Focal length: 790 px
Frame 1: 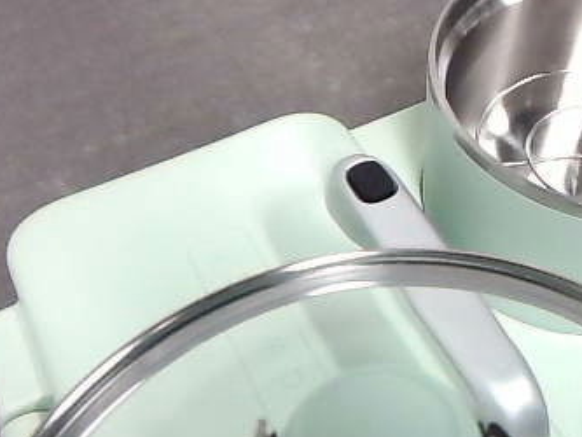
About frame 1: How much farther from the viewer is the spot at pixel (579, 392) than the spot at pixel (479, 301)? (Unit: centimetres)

around 5.0 cm

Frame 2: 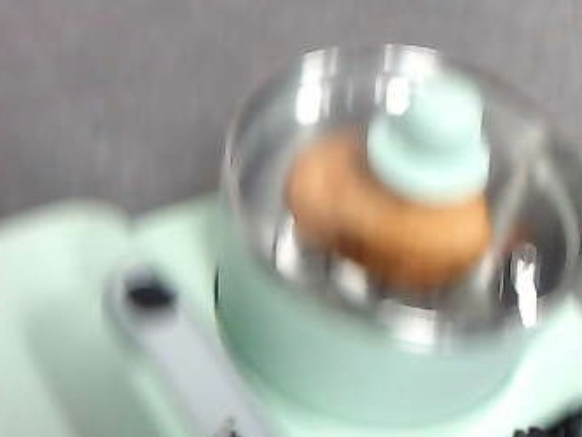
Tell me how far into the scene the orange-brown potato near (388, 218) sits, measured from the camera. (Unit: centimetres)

around 32.2 cm

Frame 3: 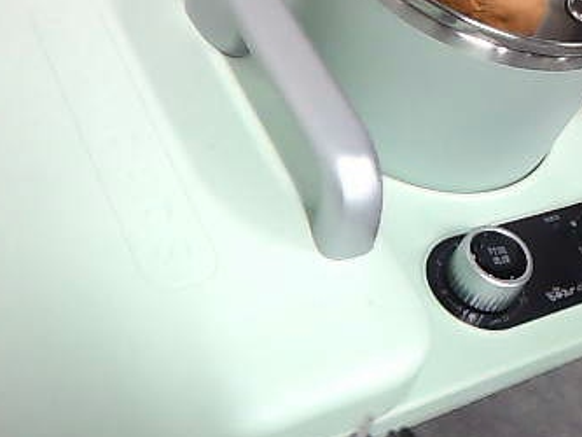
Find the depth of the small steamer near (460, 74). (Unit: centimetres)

around 32.0 cm

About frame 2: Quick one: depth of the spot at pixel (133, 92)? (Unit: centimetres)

around 55.1 cm

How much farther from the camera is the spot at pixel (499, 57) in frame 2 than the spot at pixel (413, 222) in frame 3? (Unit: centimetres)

27.4 cm

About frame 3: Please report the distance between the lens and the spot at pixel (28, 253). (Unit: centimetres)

around 26.9 cm

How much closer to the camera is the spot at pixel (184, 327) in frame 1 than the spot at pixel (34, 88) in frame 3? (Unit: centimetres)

13.8 cm

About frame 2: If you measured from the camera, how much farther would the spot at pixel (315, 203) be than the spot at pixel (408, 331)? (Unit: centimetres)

around 5.9 cm

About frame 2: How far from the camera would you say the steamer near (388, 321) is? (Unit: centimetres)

around 27.3 cm

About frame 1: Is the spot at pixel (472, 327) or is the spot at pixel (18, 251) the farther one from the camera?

the spot at pixel (18, 251)

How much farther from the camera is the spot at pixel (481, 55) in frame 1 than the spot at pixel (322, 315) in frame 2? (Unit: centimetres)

7.8 cm

